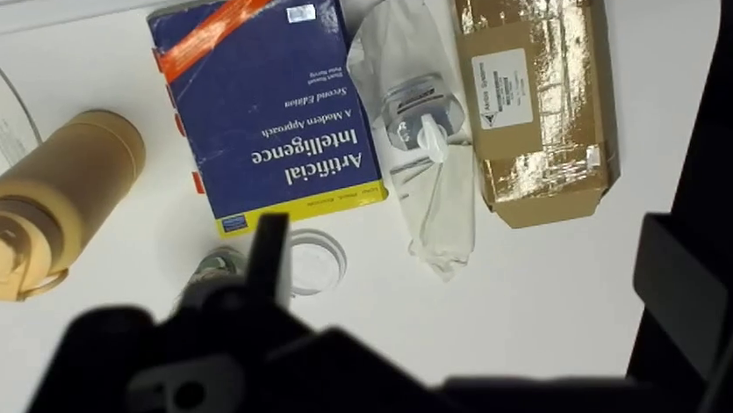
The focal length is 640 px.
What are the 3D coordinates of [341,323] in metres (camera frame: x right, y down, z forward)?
(-0.032, 0.144, 0.807)

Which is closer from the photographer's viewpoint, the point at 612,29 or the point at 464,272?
the point at 612,29

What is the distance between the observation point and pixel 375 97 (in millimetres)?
678

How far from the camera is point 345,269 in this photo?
774 mm

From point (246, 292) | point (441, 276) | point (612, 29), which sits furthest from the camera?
point (441, 276)

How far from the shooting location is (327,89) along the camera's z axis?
0.639 metres

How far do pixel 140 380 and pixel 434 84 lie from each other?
1.944 ft

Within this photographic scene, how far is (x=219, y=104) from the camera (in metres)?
0.639

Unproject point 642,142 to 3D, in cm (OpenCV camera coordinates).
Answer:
(31.1, -7.3, 73.9)

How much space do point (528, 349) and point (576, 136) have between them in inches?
12.26

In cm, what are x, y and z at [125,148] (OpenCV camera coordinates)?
(-24.7, -6.0, 64.9)

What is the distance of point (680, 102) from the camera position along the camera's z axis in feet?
2.374

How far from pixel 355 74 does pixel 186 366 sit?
557 mm

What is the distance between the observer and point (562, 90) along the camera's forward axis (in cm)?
64.3

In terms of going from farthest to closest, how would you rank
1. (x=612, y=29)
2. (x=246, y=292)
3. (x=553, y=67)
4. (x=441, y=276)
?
(x=441, y=276) → (x=612, y=29) → (x=553, y=67) → (x=246, y=292)

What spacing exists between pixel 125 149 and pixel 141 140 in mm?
46

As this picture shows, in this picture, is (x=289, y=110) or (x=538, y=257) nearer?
(x=289, y=110)

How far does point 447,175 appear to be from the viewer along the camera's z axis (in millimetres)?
726

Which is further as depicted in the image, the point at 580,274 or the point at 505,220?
the point at 580,274

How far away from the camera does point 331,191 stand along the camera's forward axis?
68.0 centimetres

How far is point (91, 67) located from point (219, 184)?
0.182 meters

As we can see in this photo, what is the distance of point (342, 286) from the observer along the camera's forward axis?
783mm

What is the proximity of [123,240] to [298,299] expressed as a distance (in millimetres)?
218
